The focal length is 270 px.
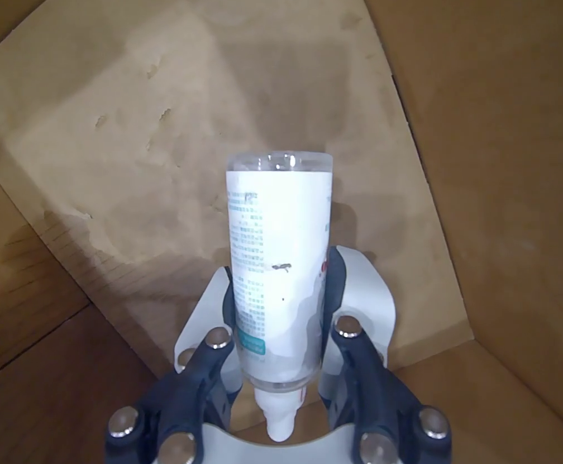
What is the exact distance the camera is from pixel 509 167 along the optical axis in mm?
78

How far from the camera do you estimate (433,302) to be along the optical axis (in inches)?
6.44

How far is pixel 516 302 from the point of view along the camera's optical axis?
0.103 meters

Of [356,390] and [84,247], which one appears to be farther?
[84,247]

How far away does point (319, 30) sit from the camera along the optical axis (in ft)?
0.429

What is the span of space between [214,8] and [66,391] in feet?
0.676

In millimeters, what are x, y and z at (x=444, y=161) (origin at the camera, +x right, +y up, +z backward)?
(71, 30, -116)

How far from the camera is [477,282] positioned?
132 mm

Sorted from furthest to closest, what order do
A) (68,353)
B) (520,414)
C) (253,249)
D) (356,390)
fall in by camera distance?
(68,353)
(520,414)
(253,249)
(356,390)

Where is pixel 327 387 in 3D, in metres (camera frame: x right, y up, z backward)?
(0.015, -0.053, -0.085)

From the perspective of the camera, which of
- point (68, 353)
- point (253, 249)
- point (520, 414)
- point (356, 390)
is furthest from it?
point (68, 353)

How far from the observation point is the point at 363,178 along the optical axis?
0.480 feet

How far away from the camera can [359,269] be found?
10.1cm

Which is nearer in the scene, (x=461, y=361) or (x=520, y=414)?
(x=520, y=414)

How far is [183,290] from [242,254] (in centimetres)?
9.3

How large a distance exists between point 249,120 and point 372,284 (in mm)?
102

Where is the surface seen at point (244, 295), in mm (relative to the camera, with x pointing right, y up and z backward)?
(-14, -25, -99)

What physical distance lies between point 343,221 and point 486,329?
10.5 cm

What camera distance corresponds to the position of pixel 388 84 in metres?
0.134

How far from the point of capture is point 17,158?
15.1 centimetres

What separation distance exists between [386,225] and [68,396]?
7.67 inches

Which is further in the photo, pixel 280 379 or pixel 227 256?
pixel 227 256

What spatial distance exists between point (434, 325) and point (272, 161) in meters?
0.158
